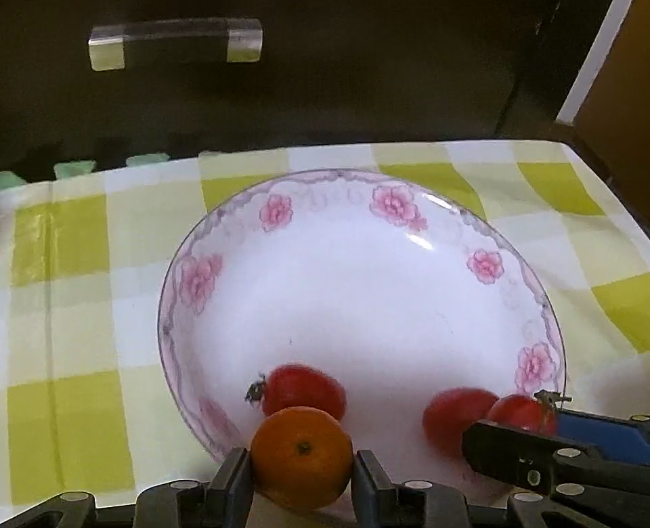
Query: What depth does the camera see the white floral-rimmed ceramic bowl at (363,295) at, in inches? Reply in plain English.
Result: Its depth is about 9.9 in.
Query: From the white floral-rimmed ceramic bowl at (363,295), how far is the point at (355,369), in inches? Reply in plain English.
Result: Around 1.6 in, point to point.
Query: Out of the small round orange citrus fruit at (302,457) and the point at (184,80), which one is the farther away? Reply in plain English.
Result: The point at (184,80), it's more distant.
